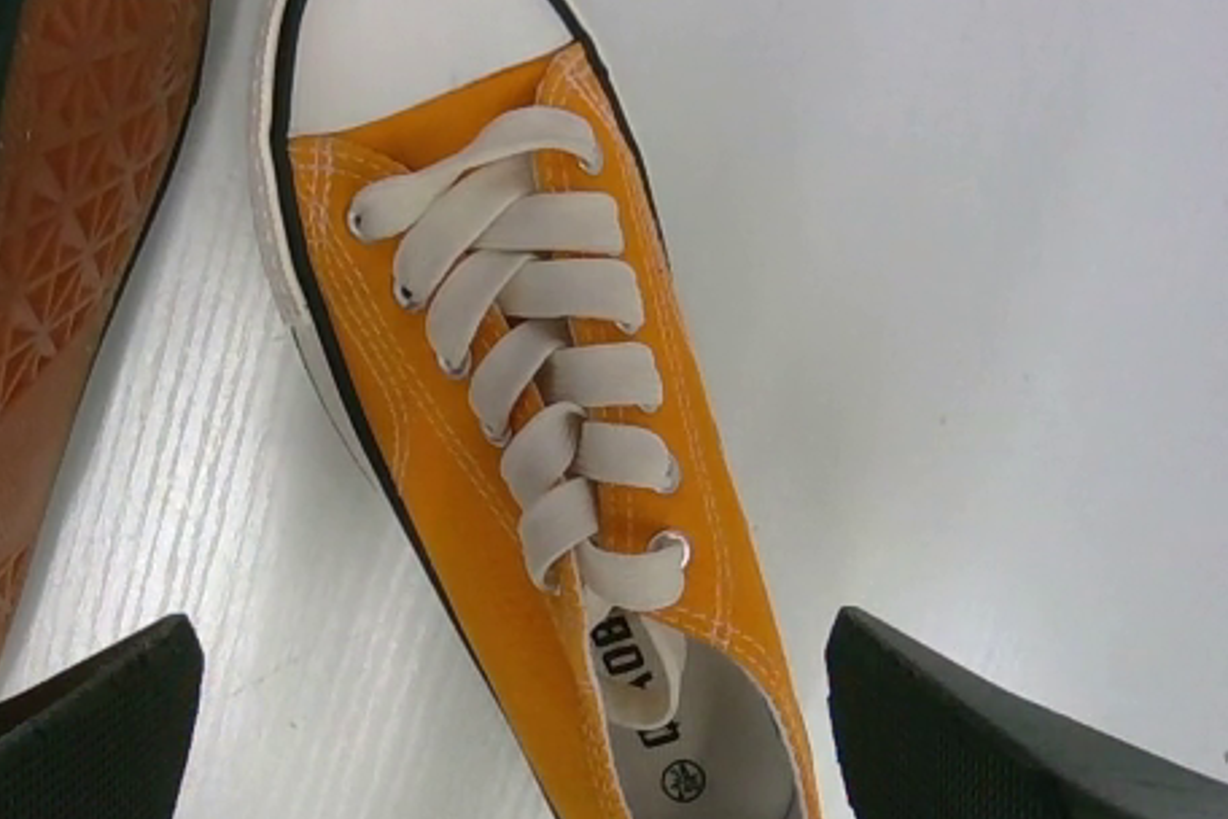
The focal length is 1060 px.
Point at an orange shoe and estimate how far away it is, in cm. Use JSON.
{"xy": [456, 214], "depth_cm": 21.2}
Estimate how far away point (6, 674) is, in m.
0.265
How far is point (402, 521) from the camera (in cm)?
24.3
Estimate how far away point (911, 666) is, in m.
0.118
